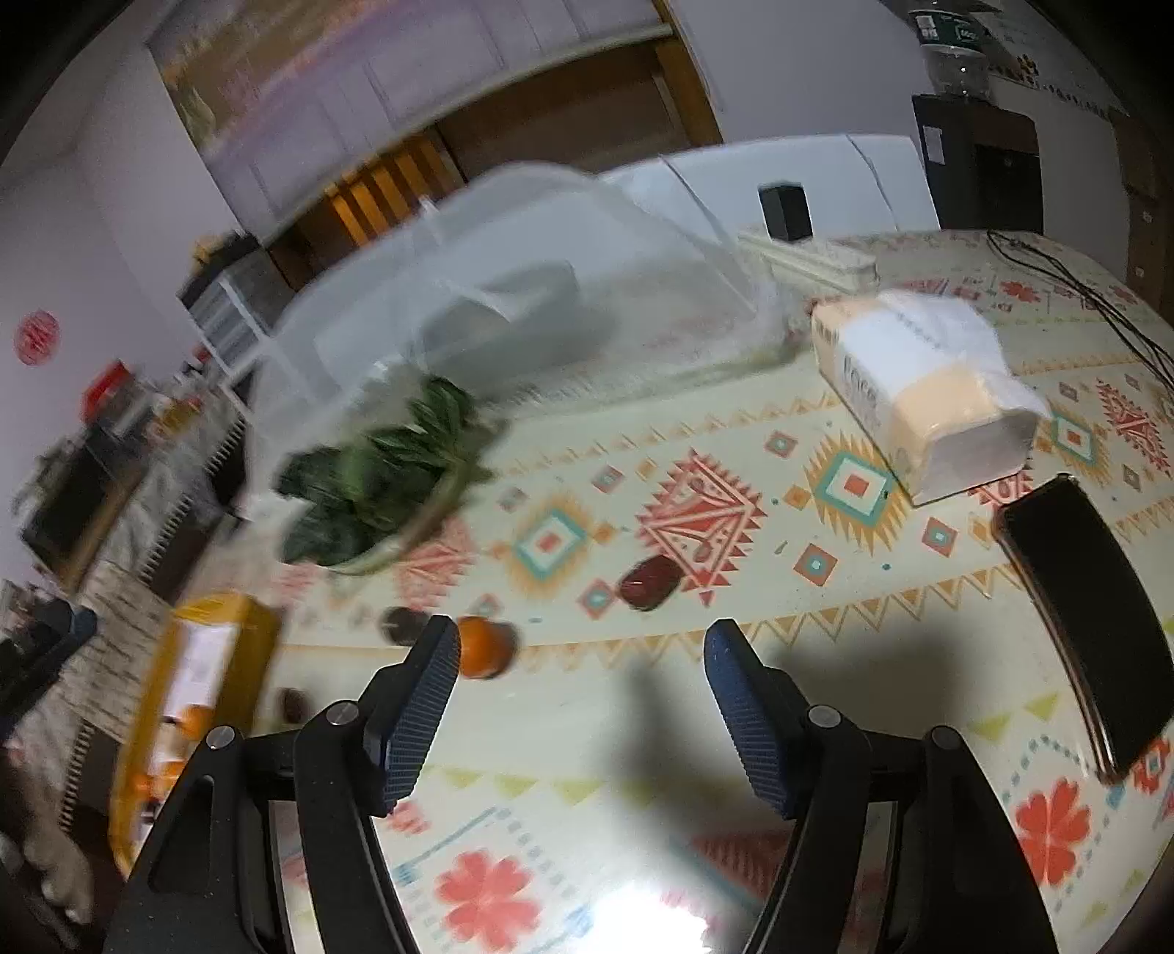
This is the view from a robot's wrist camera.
open gripper how much for the red date at pixel (650, 581)?
Approx. 1.2 inches.
For my depth test, please say which of the yellow-edged tray and the red date at pixel (650, 581) is the farther object.
The yellow-edged tray.
